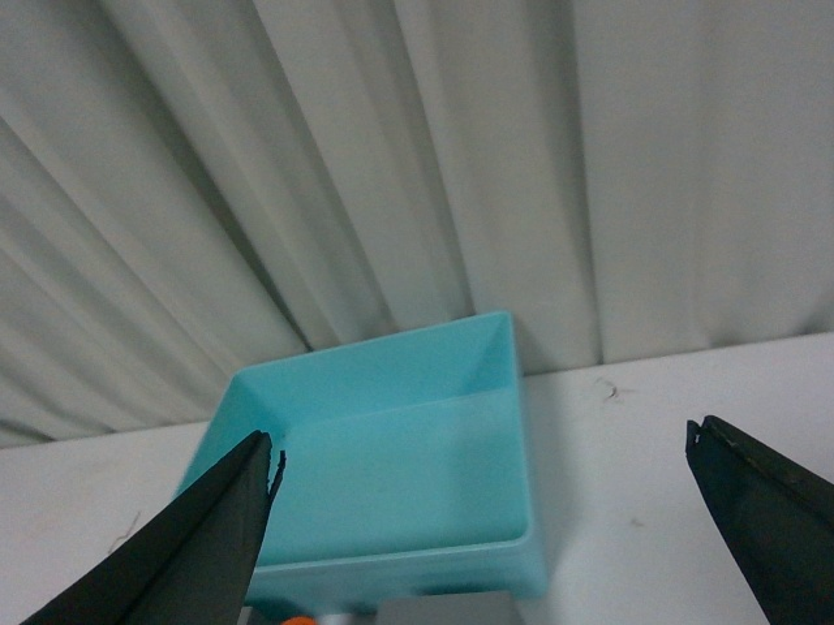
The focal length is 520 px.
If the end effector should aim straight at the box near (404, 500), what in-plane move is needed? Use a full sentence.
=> Centering the claw on the box near (404, 500) means moving it 2.2 cm left and 32.6 cm down.
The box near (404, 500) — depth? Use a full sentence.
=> The box near (404, 500) is at a depth of 49.2 cm.
